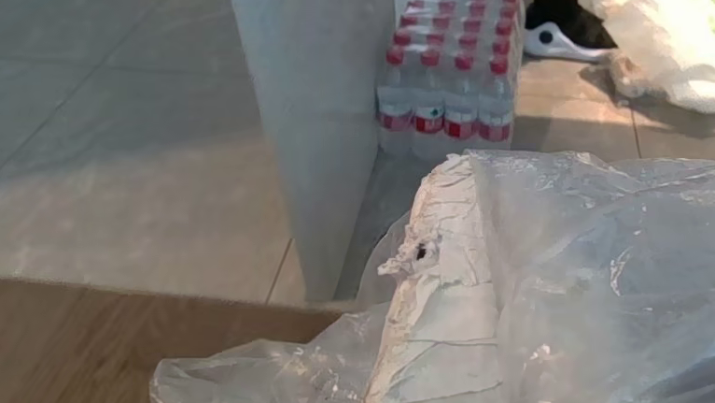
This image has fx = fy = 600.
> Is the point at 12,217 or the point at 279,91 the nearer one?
the point at 279,91
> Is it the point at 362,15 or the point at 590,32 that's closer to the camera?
the point at 362,15
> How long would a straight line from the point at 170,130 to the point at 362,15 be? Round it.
approx. 0.53 m
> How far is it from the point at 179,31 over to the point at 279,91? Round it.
approx. 1.06 m
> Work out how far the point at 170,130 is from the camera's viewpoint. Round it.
approx. 1.32 m
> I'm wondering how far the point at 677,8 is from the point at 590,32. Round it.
approx. 0.23 m
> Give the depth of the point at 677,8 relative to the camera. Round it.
approx. 1.17 m
